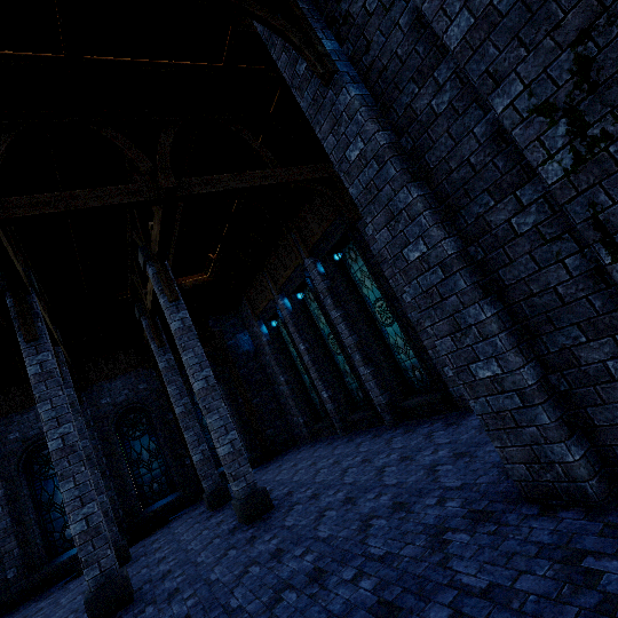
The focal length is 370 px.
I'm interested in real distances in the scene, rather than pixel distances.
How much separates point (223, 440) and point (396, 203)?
690 centimetres

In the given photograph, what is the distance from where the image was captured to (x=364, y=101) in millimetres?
4308

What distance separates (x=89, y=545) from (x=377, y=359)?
7.88 m

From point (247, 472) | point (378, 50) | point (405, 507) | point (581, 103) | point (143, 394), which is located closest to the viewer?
point (581, 103)

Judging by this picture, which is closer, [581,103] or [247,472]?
[581,103]

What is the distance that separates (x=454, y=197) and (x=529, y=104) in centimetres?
115

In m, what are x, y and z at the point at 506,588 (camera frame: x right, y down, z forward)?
(1.57, 2.22, 3.02)

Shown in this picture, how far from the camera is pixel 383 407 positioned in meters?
10.9

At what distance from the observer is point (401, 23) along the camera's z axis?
150 inches

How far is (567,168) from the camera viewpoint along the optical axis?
9.19 feet

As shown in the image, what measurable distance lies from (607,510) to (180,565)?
7.74m

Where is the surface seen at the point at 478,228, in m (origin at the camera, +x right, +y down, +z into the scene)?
(1.77, -0.85, 3.82)

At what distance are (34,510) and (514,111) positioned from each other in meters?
17.3

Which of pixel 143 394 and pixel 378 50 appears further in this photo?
pixel 143 394

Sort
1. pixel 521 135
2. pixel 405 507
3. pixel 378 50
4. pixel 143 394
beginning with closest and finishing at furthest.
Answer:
1. pixel 521 135
2. pixel 378 50
3. pixel 405 507
4. pixel 143 394

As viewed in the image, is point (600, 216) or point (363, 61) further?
point (363, 61)

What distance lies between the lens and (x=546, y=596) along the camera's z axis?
2771mm

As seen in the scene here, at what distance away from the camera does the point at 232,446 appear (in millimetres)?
8720

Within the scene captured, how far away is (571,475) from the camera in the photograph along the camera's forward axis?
3534 mm

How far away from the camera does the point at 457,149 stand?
12.3ft

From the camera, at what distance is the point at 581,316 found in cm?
330

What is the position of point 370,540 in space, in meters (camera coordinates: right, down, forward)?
(0.79, 2.99, 4.87)

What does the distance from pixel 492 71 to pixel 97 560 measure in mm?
9557
